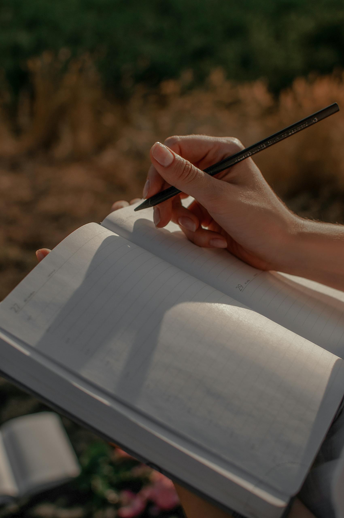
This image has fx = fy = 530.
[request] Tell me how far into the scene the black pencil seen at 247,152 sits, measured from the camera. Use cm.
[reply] about 39.0 centimeters
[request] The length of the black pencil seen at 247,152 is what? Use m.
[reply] about 0.165 meters
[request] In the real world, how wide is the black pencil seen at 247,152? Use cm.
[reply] about 0.6 centimeters
